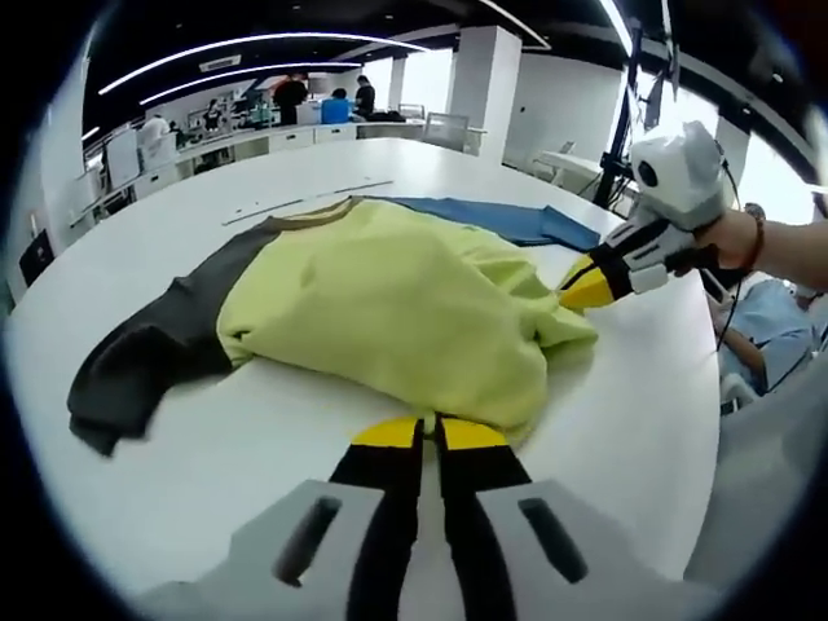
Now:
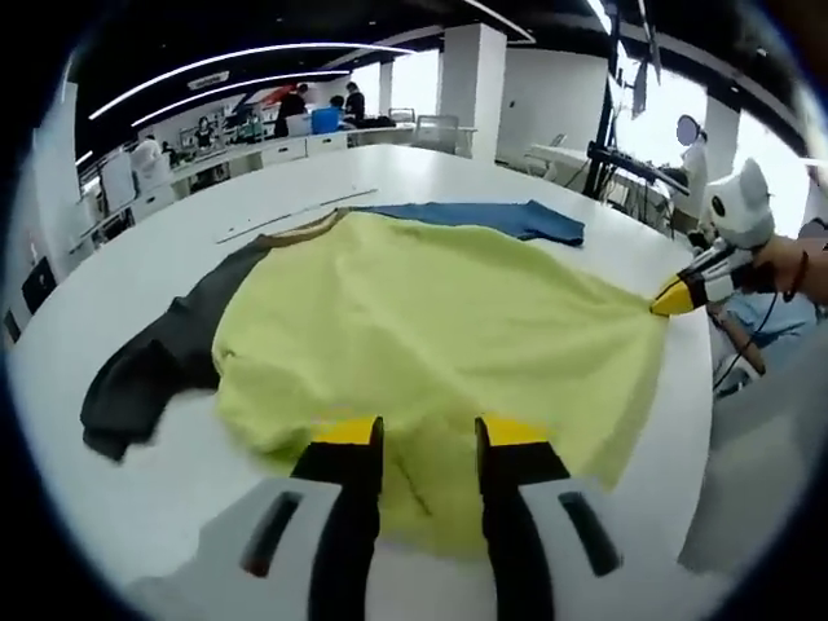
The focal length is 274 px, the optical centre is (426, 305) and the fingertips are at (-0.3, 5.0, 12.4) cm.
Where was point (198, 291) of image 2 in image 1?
[201, 272]
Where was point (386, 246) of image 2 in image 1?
[403, 238]
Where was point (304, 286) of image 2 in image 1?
[317, 273]
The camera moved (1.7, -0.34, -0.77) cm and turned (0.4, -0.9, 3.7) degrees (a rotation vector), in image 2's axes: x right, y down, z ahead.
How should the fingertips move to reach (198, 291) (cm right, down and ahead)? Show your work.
Match in image 1: (201, 272)
Lens distortion: too large to triangulate
Estimated depth ≈ 20.4 cm
Right of the camera ≈ -22.9 cm
Down from the camera ≈ -1.3 cm
Offset = (right, down, depth) - fingertips = (-22.9, -1.3, 20.4) - (-0.3, 5.0, 12.4) = (-22.6, -6.3, 8.0) cm
Between the fingers? no
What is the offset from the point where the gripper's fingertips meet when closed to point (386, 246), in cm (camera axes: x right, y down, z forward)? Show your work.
Match in image 1: (403, 238)
Lens distortion: too large to triangulate
Estimated depth ≈ 27.5 cm
Right of the camera = (x - centre x) * depth / focal length = (386 - 426) * 27.5 / 274 = -4.0 cm
Down from the camera = (y - centre y) * depth / focal length = (246 - 305) * 27.5 / 274 = -5.9 cm
Offset = (right, down, depth) - fingertips = (-4.0, -5.9, 27.5) - (-0.3, 5.0, 12.4) = (-3.7, -10.9, 15.1) cm
Between the fingers? no
